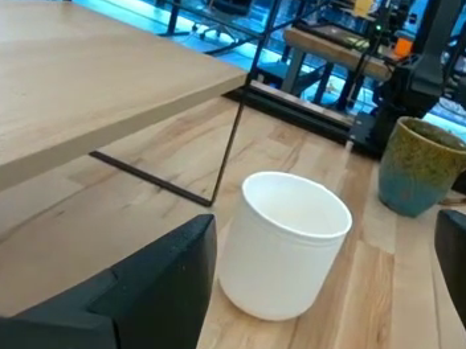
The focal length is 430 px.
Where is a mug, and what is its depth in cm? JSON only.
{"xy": [426, 160], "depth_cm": 54.3}
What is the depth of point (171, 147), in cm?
54.5
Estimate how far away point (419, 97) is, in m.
0.69
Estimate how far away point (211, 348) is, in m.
0.29
